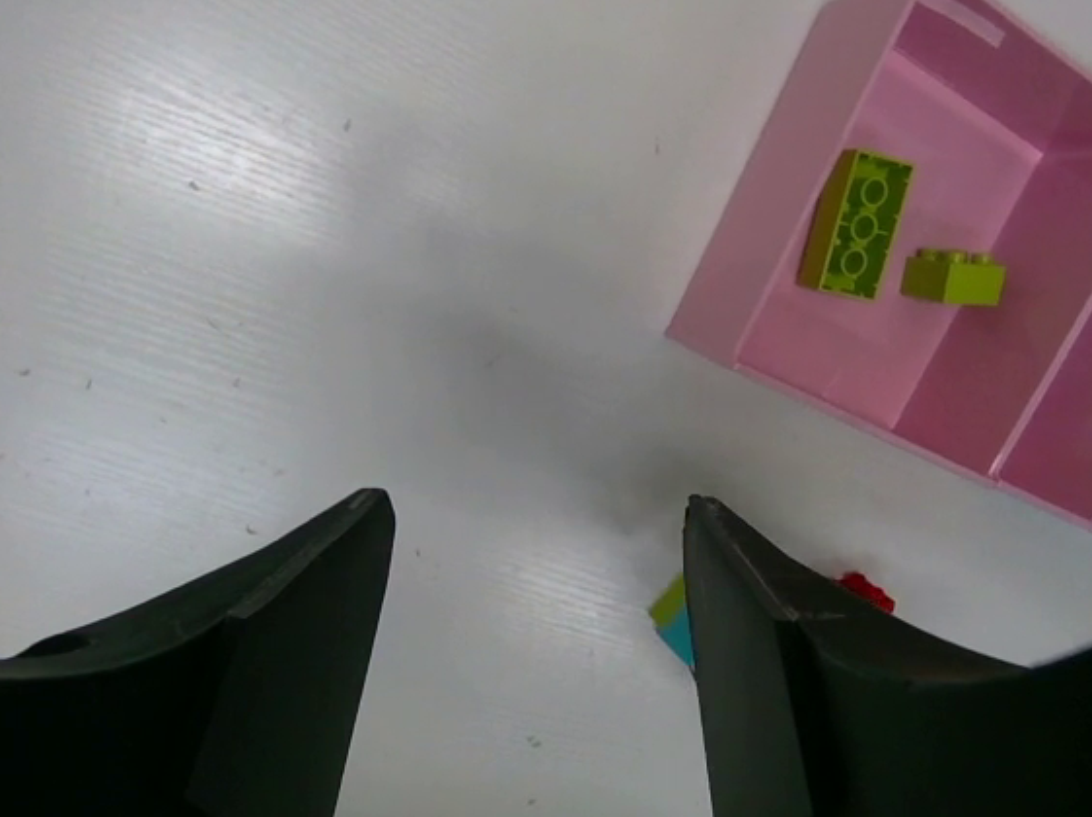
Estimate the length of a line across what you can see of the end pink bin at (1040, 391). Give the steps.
Physical size ≈ 18.8 cm
Edge pixels: (888, 436), (1066, 58)
Apparent size = √((1066 - 888)² + (436 - 58)²) = 418 px
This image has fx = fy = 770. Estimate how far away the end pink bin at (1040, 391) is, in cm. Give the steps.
Depth = focal length · physical size / apparent size = 770 · 18.8 / 418 = 34.6 cm
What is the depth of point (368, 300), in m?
0.33
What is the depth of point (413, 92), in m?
0.31
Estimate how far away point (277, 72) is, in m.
0.30
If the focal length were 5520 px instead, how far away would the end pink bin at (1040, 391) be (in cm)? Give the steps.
Depth = focal length · physical size / apparent size = 5520 · 18.8 / 418 = 248.3 cm
